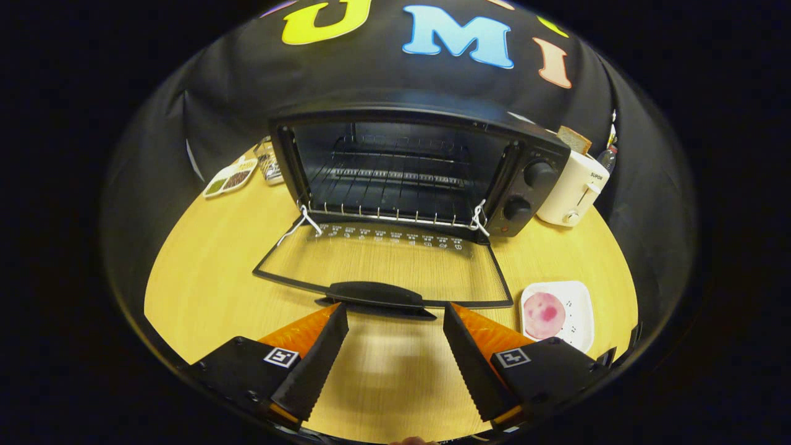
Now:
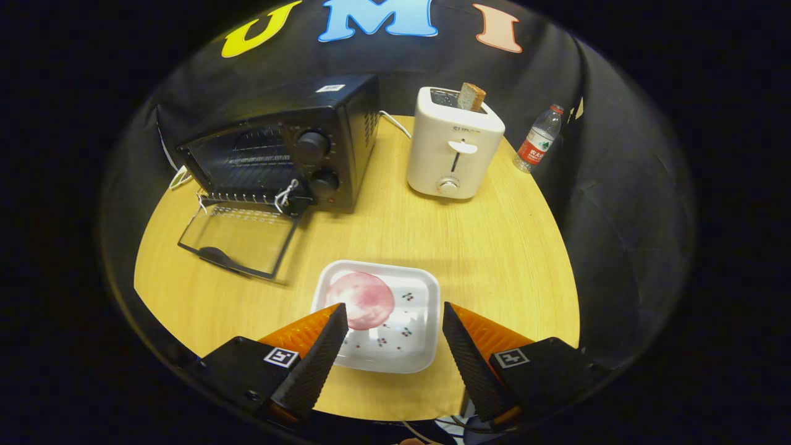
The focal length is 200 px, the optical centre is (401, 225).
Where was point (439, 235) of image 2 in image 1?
[568, 258]
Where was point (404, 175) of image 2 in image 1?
hidden
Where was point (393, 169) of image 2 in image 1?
hidden
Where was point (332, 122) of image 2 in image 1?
[563, 158]
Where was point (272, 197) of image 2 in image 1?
[451, 223]
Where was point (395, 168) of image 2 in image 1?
hidden
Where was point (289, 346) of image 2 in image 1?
on the gripper
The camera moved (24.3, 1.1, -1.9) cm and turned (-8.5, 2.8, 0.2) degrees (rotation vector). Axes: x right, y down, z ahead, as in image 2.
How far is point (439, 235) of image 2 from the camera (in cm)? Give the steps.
Same point in image 1: (568, 258)
Lens distortion: too large to triangulate
Estimated depth ≈ 31.4 cm
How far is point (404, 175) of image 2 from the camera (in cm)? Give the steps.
Same point in image 1: hidden, so can't triangulate
Estimated depth ≈ 39.0 cm
